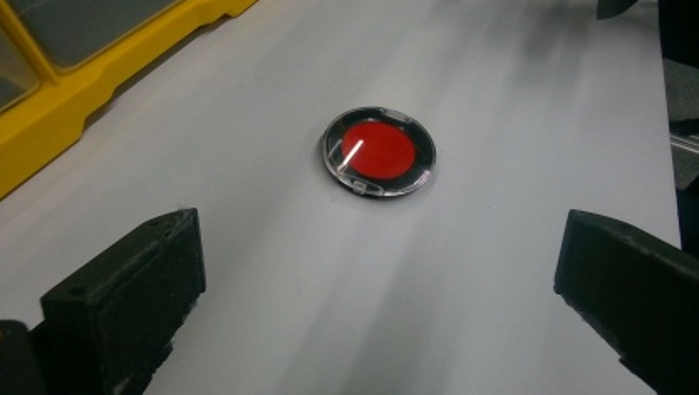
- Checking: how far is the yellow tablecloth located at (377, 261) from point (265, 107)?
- not in frame
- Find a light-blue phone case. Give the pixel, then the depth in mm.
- can't see any light-blue phone case
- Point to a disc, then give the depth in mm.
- (379, 151), 202mm
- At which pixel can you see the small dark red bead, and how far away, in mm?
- no small dark red bead visible
